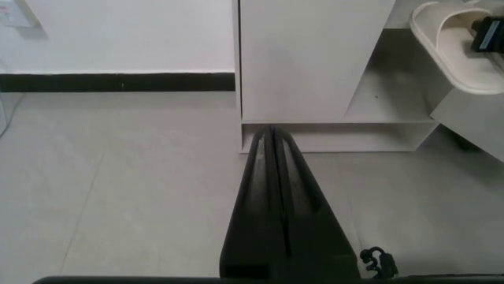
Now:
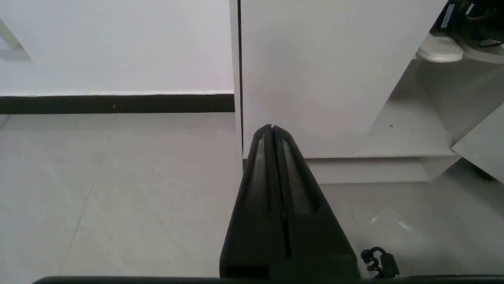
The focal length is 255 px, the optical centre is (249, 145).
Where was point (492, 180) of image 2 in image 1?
[472, 149]
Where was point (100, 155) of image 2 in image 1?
[110, 128]
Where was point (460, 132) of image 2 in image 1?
[436, 100]
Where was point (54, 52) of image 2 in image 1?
[69, 31]
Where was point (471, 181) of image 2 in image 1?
[450, 151]
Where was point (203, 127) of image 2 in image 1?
[205, 103]
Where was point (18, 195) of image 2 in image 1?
[36, 162]
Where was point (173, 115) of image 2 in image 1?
[177, 93]
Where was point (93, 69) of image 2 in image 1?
[104, 48]
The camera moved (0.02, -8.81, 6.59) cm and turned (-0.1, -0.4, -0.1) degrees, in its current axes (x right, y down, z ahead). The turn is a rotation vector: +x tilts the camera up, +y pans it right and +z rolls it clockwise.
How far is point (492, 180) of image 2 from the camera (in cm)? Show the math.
In image 1: (472, 149)
Lens distortion: too large to triangulate
Estimated depth: about 72.6 cm
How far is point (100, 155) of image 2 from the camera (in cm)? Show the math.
In image 1: (110, 128)
Lens distortion: small
Without the rotation = (110, 128) rotated by (0.1, 0.4, 0.1) degrees = (112, 127)
Disparity in y = 127 - 155 = -28 px
Pixels from centre = 127 - 145 = -18 px
Depth = (focal length * move down - pixels from centre * move ahead) / disparity = (255 * (-8.81) - (-18) * 6.59) / (-28) = (-2246.55 - (-118.62)) / (-28) = -2127.93 / (-28) = 76.0 cm
